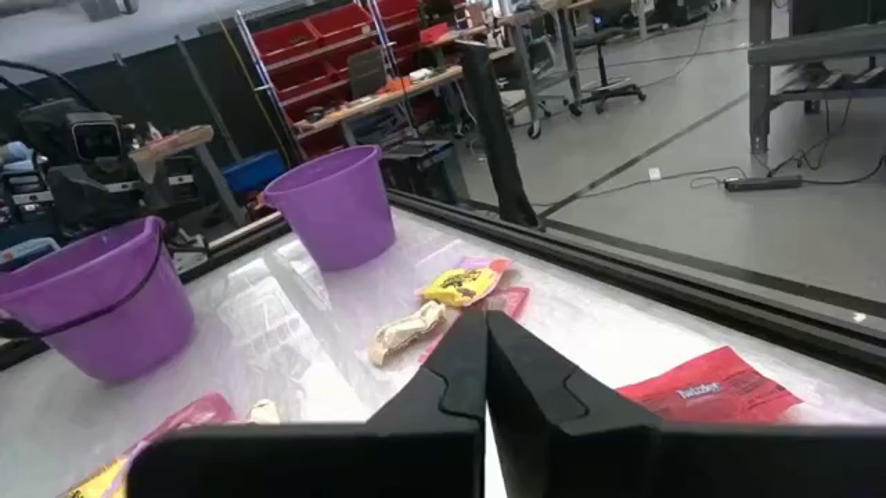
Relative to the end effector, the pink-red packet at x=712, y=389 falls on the right.
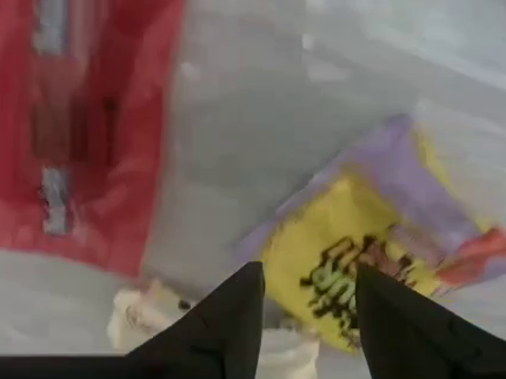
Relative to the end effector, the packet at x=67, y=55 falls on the left.
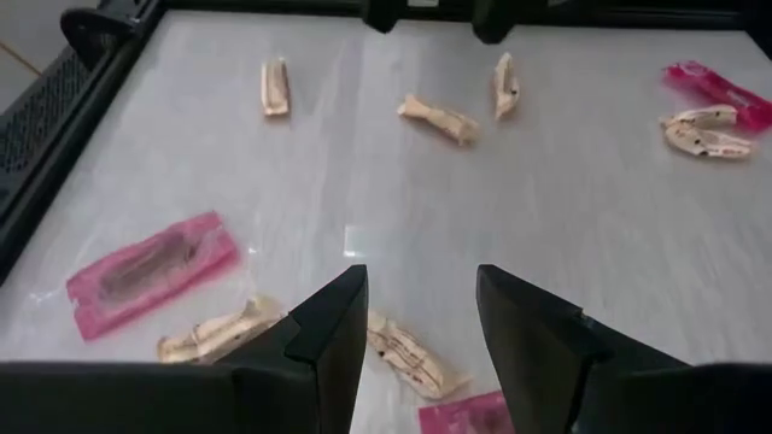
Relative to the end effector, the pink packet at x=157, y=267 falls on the left.
